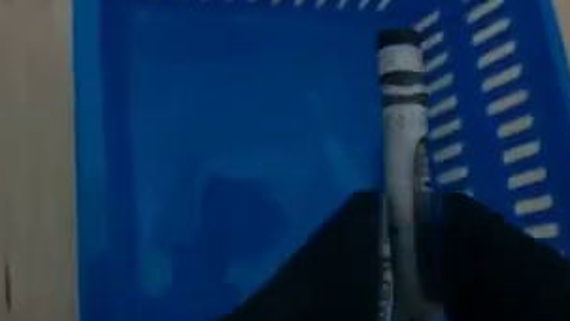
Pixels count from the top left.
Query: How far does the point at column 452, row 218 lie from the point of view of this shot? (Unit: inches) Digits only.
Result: 3.7
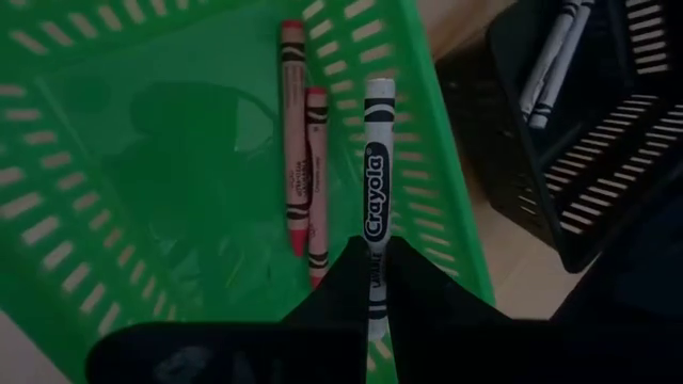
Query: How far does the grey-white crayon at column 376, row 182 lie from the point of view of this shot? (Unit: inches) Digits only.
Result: 3.8
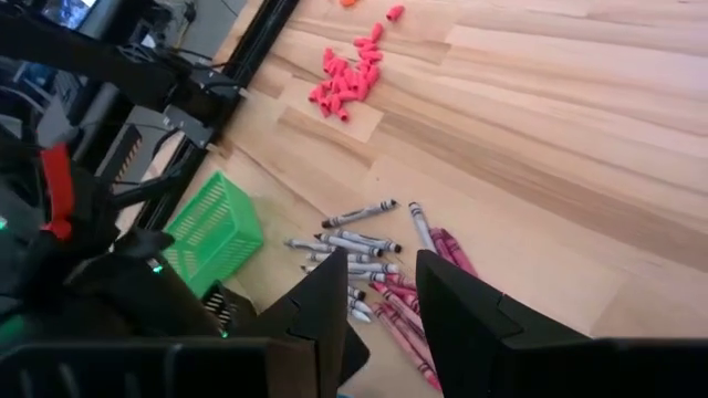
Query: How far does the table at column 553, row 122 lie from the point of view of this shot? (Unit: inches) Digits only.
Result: 11.7
